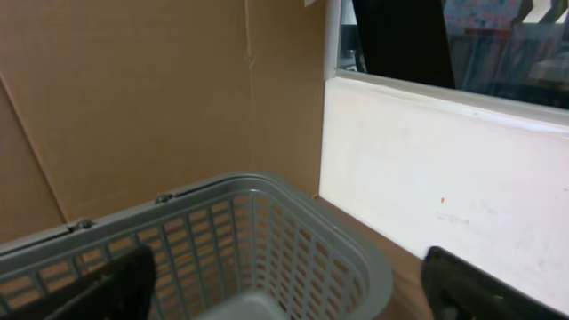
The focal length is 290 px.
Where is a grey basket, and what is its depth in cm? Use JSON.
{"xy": [240, 235], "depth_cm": 49.0}
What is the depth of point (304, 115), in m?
0.735
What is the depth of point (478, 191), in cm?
53.0
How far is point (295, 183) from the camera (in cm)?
80.7
